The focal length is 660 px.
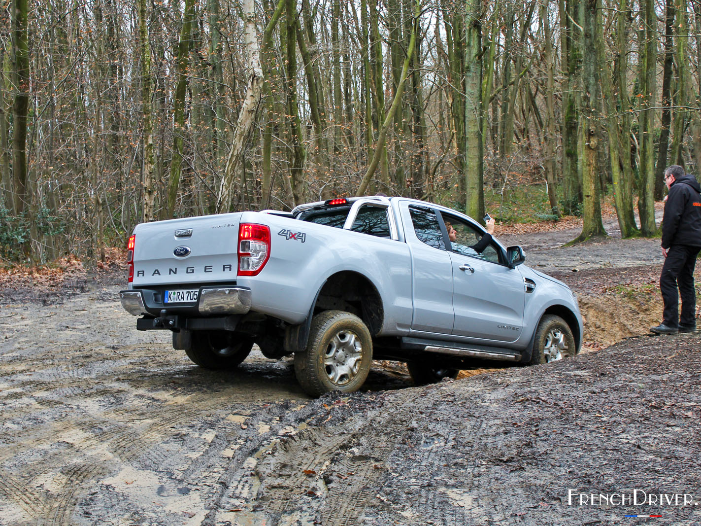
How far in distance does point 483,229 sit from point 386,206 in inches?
59.9

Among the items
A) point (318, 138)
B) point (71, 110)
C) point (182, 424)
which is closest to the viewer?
point (182, 424)

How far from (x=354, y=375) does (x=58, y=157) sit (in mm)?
18693

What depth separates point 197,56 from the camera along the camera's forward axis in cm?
2202

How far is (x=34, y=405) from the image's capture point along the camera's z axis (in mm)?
5587

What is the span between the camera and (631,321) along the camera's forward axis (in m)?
11.7

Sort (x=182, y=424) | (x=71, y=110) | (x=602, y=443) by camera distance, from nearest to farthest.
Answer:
(x=602, y=443)
(x=182, y=424)
(x=71, y=110)

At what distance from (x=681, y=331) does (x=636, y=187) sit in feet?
80.4

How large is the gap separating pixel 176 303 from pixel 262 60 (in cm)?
1351

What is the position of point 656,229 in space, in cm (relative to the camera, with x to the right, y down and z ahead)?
(1084, -117, 2350)

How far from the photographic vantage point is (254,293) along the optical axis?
5.41 meters

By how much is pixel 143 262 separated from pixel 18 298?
27.1 ft

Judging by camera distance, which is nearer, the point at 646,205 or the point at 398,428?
the point at 398,428

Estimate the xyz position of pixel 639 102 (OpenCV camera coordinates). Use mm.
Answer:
(13658, -7586, 31312)

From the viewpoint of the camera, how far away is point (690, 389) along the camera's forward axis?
514 centimetres

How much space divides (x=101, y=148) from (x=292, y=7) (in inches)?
311

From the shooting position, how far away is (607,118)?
2004 cm

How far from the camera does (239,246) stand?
5448 millimetres

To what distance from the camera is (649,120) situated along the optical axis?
25832mm

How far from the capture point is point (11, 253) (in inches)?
732

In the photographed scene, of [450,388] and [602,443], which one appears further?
[450,388]

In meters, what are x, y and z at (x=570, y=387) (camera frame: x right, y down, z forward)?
(1.81, 1.03, 5.46)

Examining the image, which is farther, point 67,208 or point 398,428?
point 67,208
